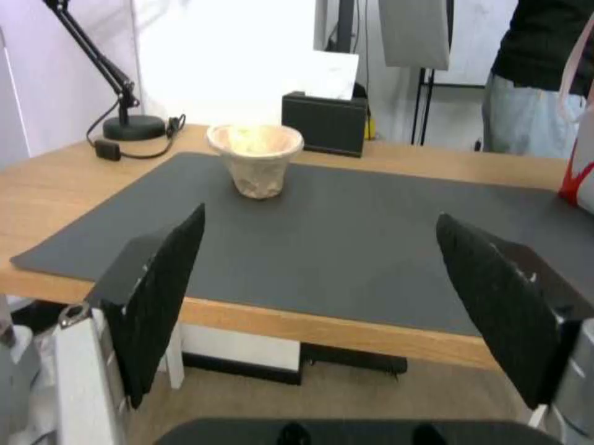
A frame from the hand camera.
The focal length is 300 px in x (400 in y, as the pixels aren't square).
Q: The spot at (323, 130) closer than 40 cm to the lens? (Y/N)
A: N
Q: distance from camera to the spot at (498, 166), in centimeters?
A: Looks like 71.6 cm.
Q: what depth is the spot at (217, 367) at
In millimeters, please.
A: 1251 mm from the camera.
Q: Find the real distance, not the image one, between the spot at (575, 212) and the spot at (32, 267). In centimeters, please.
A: Around 76.6 cm, point to point.
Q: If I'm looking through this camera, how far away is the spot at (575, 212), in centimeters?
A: 50.0 cm, roughly.
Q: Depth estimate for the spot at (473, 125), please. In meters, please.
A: Roughly 2.884 m.
